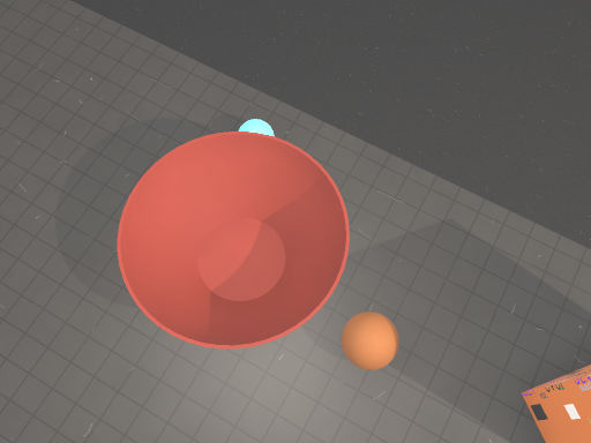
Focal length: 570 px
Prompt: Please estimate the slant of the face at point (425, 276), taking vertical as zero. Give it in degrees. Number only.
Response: 90

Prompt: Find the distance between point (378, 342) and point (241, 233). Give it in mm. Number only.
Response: 197

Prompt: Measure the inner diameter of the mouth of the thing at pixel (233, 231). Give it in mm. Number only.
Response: 217

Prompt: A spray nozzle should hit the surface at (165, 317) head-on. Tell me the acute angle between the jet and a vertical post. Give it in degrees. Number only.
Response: 60

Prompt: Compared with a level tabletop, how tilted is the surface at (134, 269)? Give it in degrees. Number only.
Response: 61

